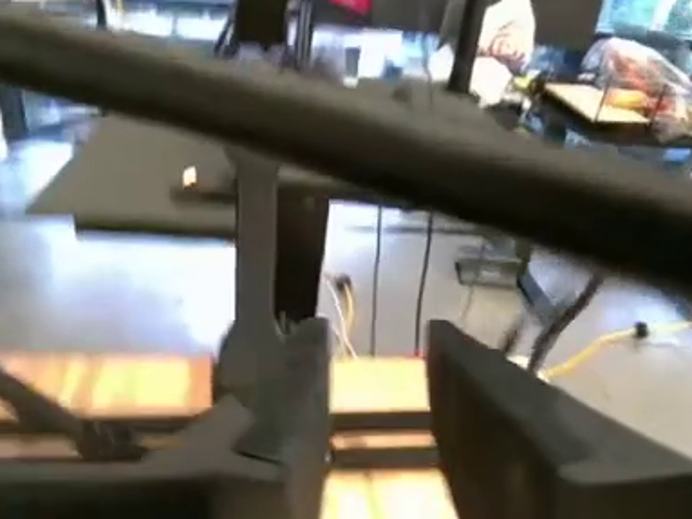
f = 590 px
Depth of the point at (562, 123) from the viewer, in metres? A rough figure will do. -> Roughly 2.15 m.
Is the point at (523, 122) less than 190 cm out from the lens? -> No.
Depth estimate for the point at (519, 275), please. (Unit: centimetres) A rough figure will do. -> Roughly 261 cm.
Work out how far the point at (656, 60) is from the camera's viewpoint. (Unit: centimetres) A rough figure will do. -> Roughly 212 cm.
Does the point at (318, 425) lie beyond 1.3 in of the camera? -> Yes.
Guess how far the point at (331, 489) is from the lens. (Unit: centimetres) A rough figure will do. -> Roughly 63 cm.
